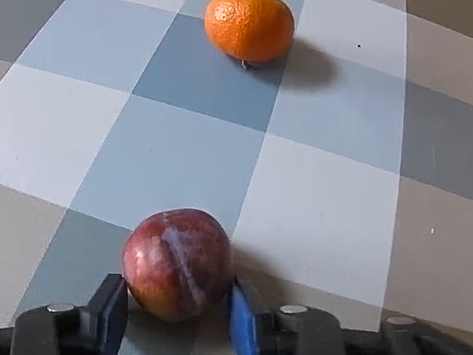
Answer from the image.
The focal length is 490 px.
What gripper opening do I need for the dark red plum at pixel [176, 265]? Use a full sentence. From the image, the width of the dark red plum at pixel [176, 265] is estimated at 0.034 m.
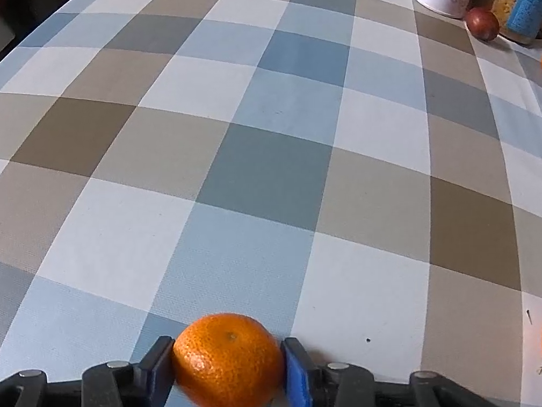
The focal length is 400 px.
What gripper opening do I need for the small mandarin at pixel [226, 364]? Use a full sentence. From the image, the width of the small mandarin at pixel [226, 364] is estimated at 0.040 m.
